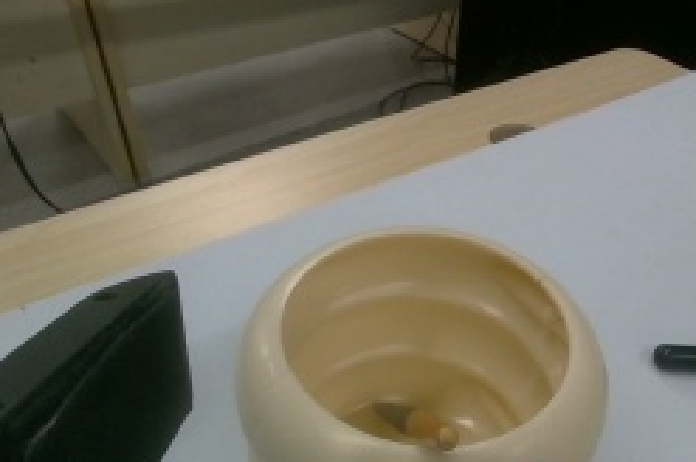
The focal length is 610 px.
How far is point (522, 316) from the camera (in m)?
0.197
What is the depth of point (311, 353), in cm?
20.4
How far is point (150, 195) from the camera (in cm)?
39.8
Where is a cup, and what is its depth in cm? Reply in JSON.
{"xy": [421, 376], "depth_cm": 23.3}
